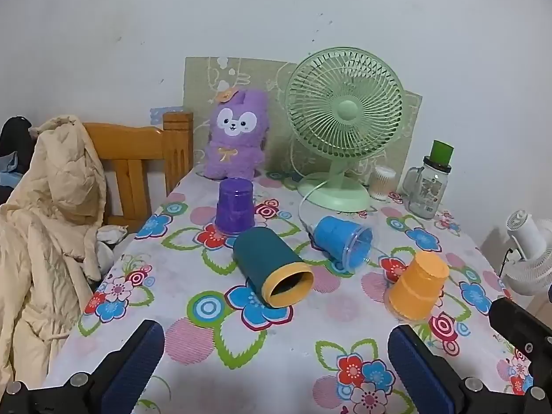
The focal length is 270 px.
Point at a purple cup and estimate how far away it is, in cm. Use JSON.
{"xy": [233, 206], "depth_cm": 40.7}
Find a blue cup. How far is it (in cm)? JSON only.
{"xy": [342, 242], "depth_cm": 36.9}
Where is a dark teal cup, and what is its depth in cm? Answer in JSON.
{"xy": [271, 266], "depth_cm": 30.7}
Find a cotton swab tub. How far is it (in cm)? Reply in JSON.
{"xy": [384, 181], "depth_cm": 60.9}
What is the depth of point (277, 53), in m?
0.516
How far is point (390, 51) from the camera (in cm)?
48.7
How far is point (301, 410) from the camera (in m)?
0.222
